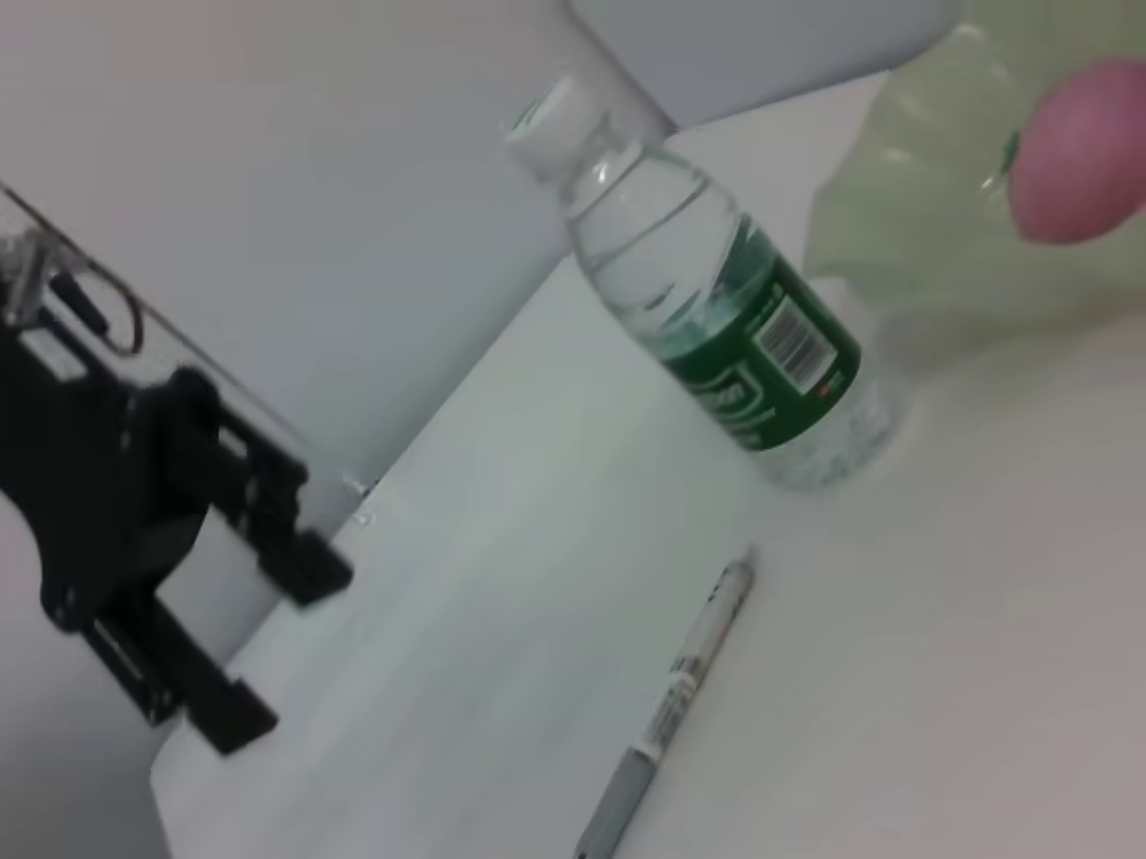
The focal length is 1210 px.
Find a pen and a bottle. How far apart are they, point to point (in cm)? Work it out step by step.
Pen: at (665, 719), depth ≈ 43.2 cm
Bottle: at (725, 324), depth ≈ 42.8 cm
Offset across the image ≈ 14.2 cm
Depth offset = 43.2 - 42.8 = 0.4 cm
Total distance = √(offset across the image² + depth offset²) = √(14.2² + 0.4²) = 14.2 cm
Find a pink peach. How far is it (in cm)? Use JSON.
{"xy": [1084, 121], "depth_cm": 39.5}
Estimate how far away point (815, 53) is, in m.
0.732
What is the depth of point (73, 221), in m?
0.794
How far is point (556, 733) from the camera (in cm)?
49.0
